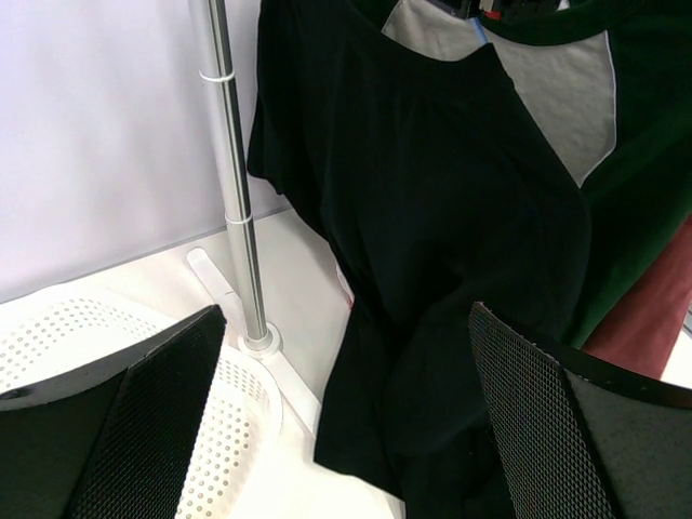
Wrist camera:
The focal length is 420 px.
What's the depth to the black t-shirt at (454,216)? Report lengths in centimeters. Depth: 30.7 cm.
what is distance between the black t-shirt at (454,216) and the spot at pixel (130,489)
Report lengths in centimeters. About 26.4 cm, straight-line.
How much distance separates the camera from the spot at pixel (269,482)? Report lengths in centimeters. The depth is 46.6 cm.
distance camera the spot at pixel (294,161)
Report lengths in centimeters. Looks like 52.9 cm.
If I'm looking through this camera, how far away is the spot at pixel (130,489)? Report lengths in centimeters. Maybe 8.6 cm.
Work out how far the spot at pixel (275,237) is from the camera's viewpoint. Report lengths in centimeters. Looks like 67.7 cm.
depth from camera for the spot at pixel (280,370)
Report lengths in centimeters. 53.0 cm or so.
